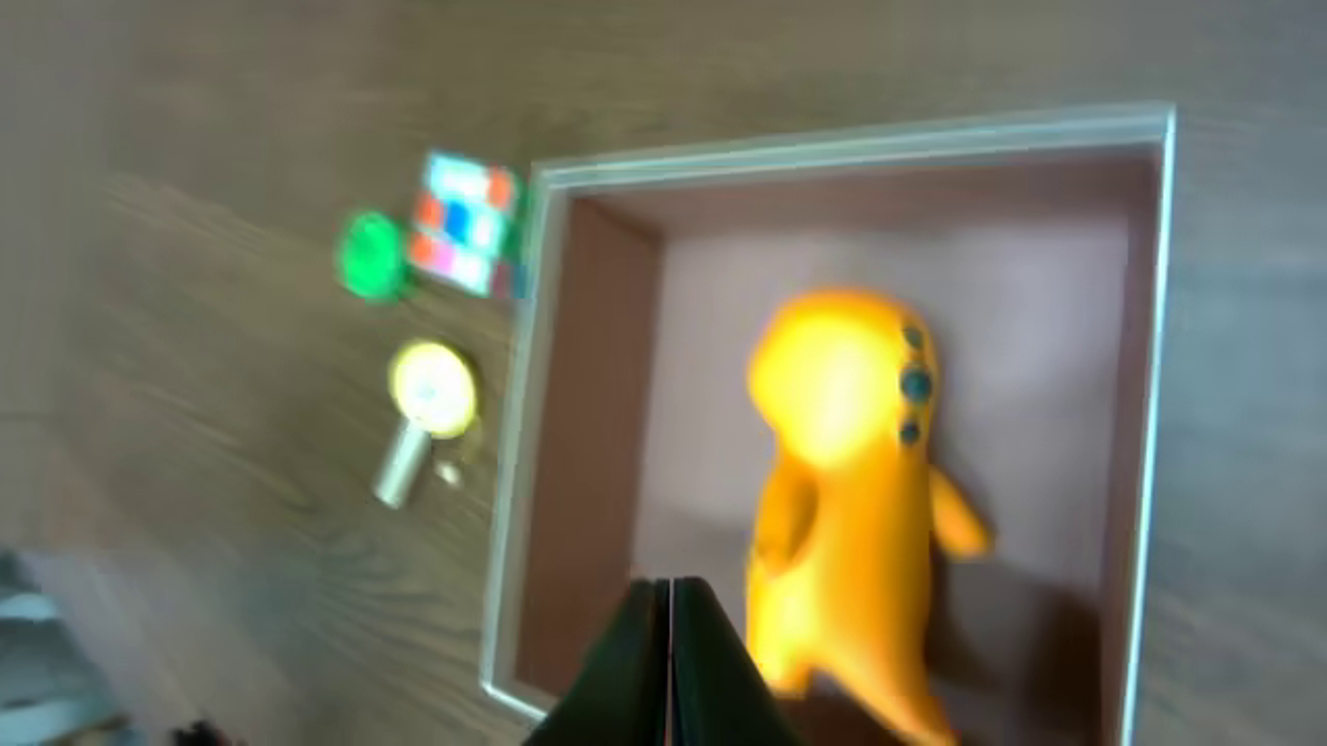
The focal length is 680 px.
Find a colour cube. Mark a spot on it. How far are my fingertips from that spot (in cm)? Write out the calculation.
Where the fingertips would meet: pixel (656, 617), depth ~ 9.5 cm
Colour cube: pixel (463, 241), depth ~ 31.6 cm
Ahead = object depth - fingertip depth = 31.6 - 9.5 = 22.1 cm
Right of the fingertips ~ -9.1 cm
Down from the fingertips ~ -9.6 cm
Distance = sqrt(ahead**2 + right**2 + down**2) = sqrt(22.1**2 + (-9.1)**2 + (-9.6)**2) = 25.8 cm
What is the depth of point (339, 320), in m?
0.453
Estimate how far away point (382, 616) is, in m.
0.406
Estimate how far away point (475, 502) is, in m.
0.375
